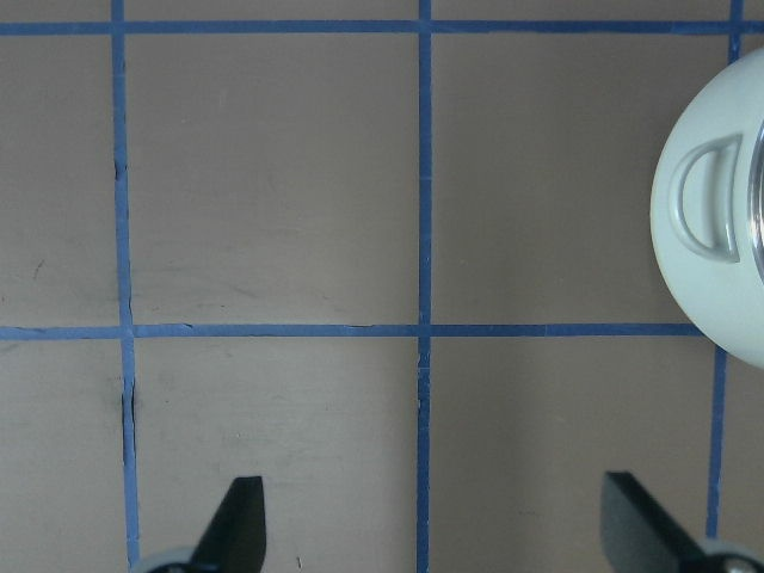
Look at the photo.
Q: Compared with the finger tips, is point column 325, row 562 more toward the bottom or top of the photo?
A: bottom
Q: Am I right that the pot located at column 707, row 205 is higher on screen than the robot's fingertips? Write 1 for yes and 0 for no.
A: 1
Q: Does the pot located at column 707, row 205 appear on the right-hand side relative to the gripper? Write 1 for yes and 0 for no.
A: 1
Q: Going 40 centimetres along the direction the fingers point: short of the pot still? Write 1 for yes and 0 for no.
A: 0
